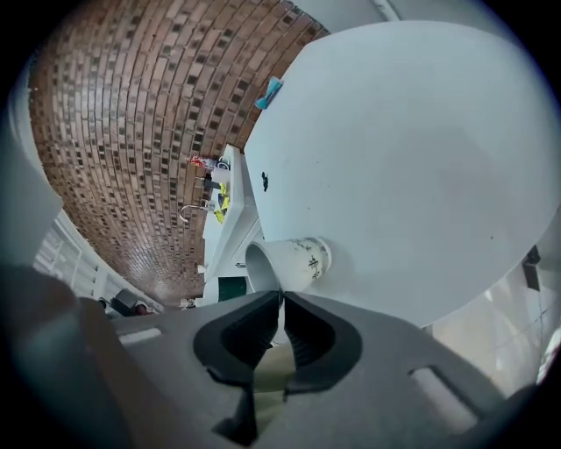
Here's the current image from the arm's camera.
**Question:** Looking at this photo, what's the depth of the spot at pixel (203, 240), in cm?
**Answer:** Depth: 138.7 centimeters.

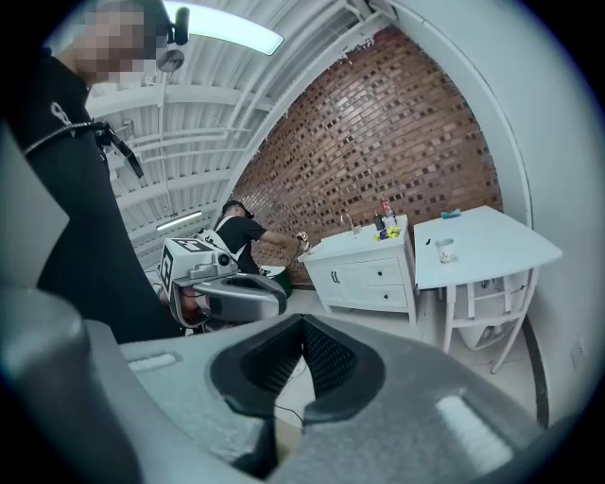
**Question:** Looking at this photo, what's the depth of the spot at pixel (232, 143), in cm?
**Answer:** Depth: 205.2 centimeters.

